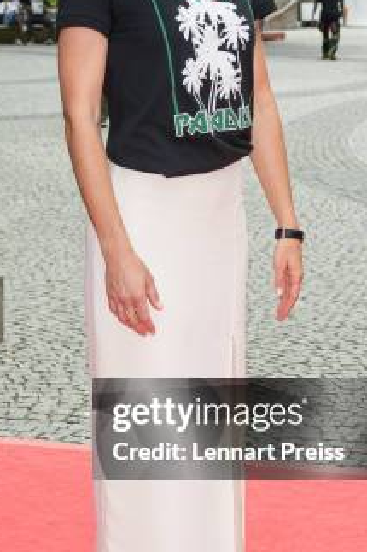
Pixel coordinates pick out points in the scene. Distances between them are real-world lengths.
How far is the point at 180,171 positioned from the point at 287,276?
0.49 m

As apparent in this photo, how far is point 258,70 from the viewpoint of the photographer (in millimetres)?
3181

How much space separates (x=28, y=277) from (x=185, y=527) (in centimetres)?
521

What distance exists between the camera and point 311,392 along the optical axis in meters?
5.90

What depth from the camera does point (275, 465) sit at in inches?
198

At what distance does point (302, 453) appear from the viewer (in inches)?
208

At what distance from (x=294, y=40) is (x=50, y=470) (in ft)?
130

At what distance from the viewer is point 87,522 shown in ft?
14.3

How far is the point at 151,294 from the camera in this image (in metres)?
2.87

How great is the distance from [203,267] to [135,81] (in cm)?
41

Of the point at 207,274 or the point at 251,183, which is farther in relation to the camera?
the point at 251,183

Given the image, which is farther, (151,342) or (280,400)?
(280,400)

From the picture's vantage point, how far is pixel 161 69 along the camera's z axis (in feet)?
9.36

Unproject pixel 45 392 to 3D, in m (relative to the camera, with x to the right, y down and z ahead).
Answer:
(-0.55, 0.47, 5.89)

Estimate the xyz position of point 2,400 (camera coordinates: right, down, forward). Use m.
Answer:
(-0.71, 0.49, 5.76)

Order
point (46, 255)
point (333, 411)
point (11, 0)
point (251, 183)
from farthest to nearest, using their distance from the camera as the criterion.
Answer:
point (11, 0) → point (251, 183) → point (46, 255) → point (333, 411)

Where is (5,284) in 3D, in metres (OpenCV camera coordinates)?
(-0.96, 0.05, 7.92)

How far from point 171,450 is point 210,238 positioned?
0.44m

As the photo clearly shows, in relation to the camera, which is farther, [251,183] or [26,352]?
[251,183]

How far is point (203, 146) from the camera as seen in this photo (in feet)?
9.55

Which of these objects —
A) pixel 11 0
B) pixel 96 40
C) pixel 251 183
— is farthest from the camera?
pixel 11 0

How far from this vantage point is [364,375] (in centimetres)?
616

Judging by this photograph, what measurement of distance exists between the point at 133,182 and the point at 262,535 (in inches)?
67.1
